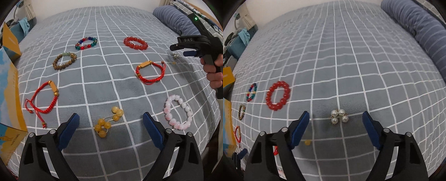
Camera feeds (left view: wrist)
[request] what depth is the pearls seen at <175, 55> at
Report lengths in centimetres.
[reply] 20.8
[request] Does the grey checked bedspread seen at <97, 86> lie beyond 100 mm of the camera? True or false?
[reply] true
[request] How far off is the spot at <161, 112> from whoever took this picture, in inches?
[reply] 4.8
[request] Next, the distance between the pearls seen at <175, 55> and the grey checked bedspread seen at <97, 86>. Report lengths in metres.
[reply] 0.272
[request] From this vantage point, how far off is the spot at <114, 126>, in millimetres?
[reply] 110
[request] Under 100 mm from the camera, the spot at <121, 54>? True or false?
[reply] false
